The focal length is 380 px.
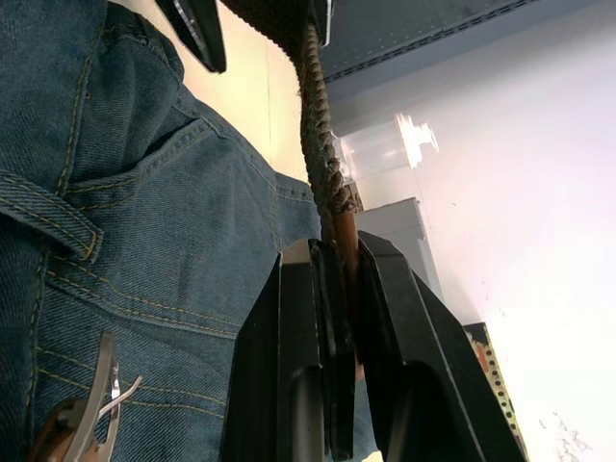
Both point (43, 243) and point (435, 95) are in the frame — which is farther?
point (435, 95)

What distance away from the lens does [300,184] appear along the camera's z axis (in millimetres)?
393

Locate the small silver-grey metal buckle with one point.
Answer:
(92, 409)

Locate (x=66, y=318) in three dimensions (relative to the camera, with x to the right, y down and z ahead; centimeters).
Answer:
(-8.1, 3.1, 12.7)

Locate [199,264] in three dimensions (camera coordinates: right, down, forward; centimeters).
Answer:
(-6.1, 2.2, 21.4)

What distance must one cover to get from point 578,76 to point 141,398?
0.966m

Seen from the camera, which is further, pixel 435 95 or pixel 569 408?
pixel 435 95

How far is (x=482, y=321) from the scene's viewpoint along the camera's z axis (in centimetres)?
61.6

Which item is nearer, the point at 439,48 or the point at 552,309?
the point at 552,309

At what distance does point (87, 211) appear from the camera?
0.140 meters

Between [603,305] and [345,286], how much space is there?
2.264ft

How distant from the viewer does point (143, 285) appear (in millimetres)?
167

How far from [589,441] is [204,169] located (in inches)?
24.38

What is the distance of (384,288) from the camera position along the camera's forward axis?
0.067 m

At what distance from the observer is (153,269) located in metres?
0.175

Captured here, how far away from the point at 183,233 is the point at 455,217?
61.9 cm

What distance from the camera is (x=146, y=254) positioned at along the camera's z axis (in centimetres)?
17.1

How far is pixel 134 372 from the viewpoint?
152 mm
